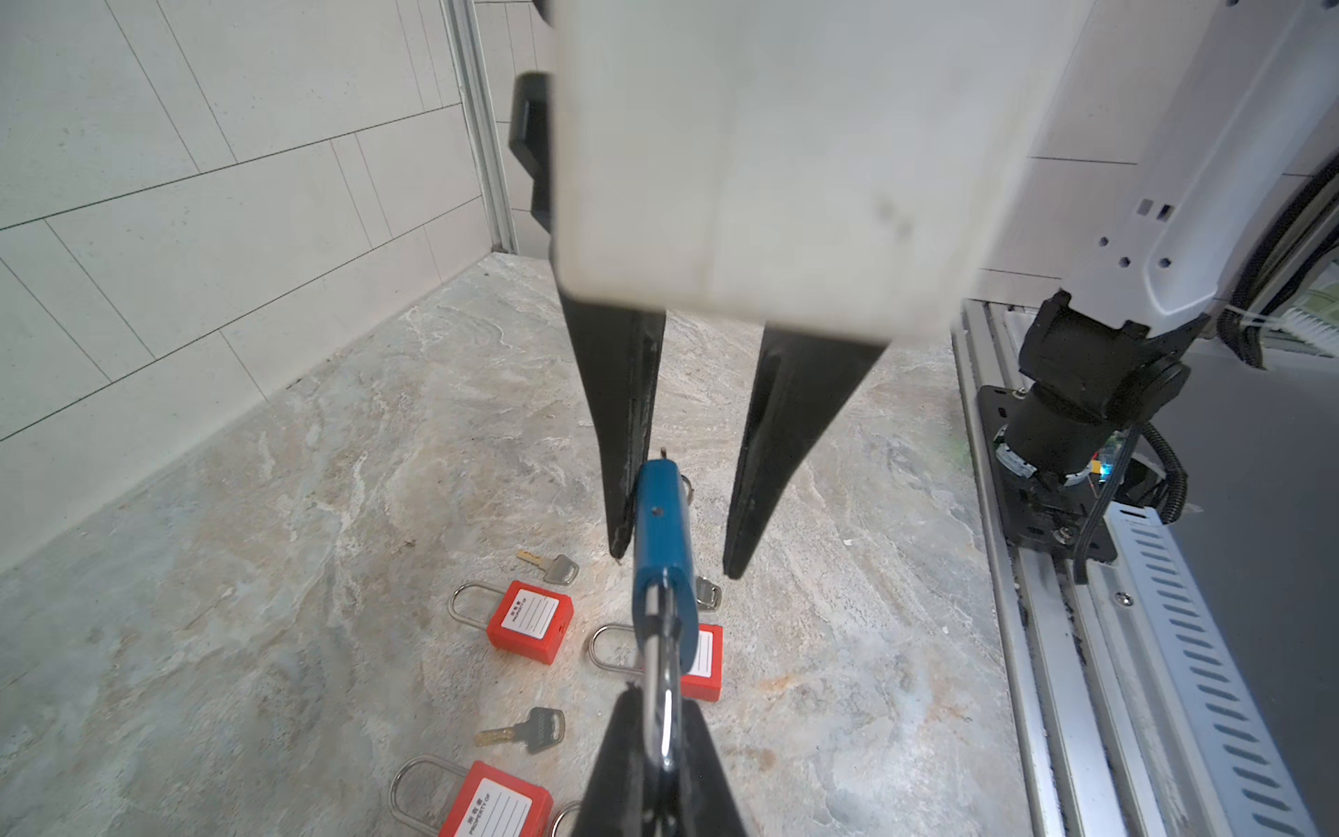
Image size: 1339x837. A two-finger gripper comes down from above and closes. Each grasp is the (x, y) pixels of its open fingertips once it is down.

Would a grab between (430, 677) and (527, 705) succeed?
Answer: No

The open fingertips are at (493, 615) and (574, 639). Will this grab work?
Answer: Yes

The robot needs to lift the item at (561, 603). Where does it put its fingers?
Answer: [[517, 686], [544, 576]]

